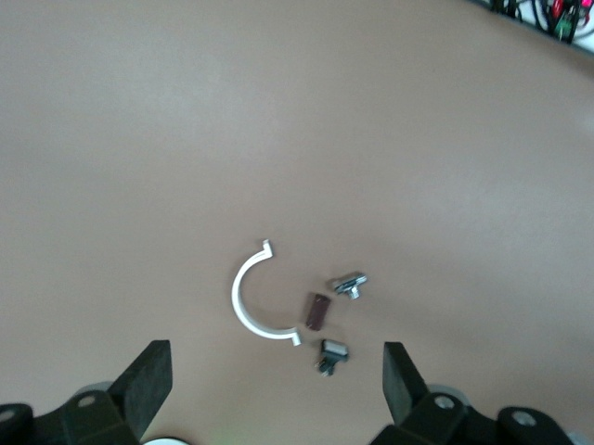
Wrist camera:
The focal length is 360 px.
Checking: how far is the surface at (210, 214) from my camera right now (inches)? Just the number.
24.9
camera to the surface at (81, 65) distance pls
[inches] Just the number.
23.1
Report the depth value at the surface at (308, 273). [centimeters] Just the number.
65.3
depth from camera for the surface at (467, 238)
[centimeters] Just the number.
64.7
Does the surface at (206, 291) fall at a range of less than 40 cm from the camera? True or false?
False
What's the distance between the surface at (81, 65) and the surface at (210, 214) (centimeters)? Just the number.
32.1
